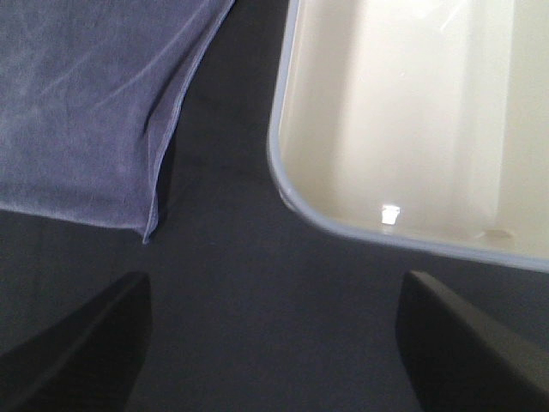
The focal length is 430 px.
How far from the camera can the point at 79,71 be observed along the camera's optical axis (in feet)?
1.37

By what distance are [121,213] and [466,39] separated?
1.257 feet

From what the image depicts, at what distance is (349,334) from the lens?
408mm

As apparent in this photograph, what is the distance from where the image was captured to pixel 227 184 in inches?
16.35

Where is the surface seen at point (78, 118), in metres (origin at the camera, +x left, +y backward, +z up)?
(0.188, -0.413, 0.070)

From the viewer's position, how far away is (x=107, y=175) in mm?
410

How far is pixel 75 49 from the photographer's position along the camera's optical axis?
420 millimetres

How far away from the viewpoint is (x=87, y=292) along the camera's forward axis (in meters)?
0.40

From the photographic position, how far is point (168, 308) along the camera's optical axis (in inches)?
15.83

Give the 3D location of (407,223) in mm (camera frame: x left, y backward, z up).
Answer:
(-129, -422, -32)

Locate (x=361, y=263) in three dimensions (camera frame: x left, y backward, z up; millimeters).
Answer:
(-84, -414, -69)

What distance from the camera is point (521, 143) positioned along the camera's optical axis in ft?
1.42

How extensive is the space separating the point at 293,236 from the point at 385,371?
0.498 feet

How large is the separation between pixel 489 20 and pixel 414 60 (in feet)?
0.29

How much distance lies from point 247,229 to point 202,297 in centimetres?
7.6

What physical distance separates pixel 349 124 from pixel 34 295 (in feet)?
1.11

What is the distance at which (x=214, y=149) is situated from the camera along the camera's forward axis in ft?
1.37

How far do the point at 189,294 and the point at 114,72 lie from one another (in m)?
0.23
